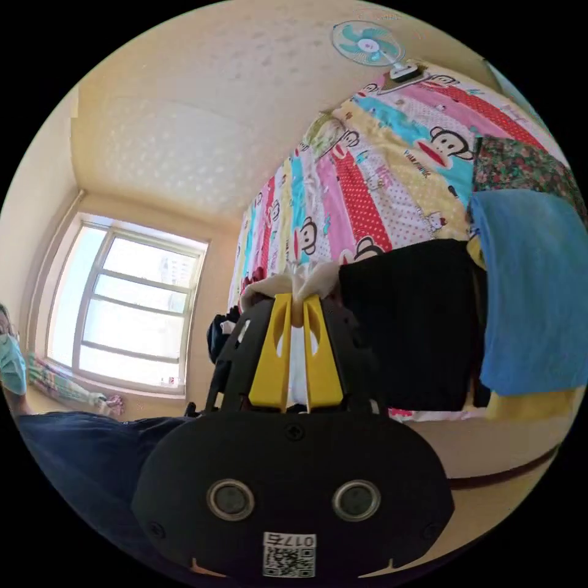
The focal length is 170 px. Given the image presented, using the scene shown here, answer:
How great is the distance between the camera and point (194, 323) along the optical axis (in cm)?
168.5

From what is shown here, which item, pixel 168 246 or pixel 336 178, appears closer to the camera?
pixel 336 178

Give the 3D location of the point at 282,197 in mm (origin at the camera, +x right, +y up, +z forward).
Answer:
(-72, 683, 1023)

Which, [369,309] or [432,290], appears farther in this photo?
[369,309]

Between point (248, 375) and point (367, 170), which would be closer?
point (248, 375)

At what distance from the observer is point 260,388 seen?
63 millimetres

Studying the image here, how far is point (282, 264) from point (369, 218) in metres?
0.476

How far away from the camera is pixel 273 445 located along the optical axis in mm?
41

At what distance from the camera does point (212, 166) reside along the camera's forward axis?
3.865 feet

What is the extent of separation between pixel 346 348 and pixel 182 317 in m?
2.198

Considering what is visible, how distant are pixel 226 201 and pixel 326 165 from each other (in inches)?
53.21

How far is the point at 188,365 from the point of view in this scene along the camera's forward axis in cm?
158.4

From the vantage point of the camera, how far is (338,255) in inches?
22.19

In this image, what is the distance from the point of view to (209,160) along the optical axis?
1114 mm

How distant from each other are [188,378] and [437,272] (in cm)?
212.7

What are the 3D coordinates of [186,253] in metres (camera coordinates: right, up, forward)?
(-1.350, 0.590, 1.883)

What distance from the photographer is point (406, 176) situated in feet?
1.220
